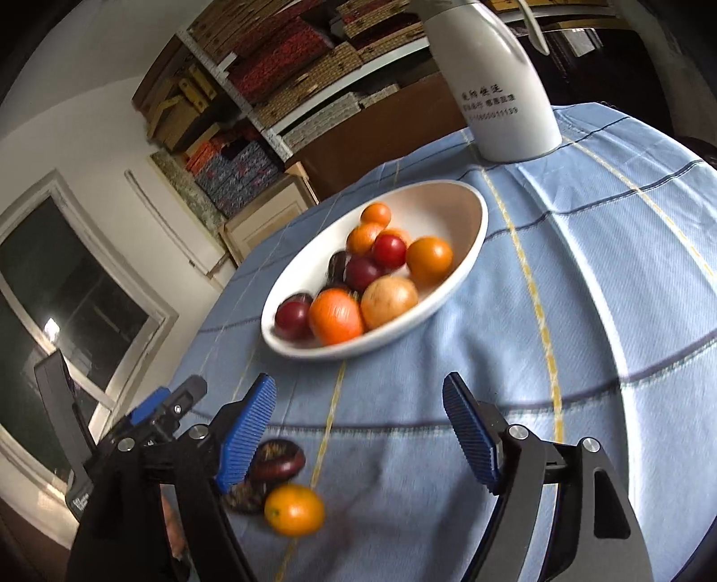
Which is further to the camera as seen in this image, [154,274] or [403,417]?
[154,274]

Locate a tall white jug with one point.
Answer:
(498, 85)

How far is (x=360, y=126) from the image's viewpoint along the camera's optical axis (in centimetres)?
99.8

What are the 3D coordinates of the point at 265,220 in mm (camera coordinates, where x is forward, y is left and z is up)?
(1314, 487, 437)

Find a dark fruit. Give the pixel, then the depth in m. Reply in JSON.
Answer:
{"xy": [278, 461], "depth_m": 0.157}

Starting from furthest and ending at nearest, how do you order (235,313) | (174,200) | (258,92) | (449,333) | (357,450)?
(174,200), (258,92), (235,313), (449,333), (357,450)

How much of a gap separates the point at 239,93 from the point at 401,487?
144.5 centimetres

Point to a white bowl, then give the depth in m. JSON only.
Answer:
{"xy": [453, 211], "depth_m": 0.267}

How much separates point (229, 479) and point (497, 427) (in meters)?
0.084

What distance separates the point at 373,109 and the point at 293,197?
55.3cm

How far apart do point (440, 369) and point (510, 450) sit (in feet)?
0.352

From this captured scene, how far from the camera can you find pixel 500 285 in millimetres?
188

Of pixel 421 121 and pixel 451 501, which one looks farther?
pixel 421 121

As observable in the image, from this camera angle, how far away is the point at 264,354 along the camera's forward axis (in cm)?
31.5

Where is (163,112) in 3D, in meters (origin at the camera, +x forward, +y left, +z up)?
(0.937, 1.090, 1.066)

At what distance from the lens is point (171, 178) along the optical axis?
121.3 cm

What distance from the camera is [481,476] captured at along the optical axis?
0.221 ft

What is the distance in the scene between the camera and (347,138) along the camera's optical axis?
1044 millimetres

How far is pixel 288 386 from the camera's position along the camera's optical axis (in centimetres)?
24.9

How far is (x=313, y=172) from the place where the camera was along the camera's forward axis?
117.4cm
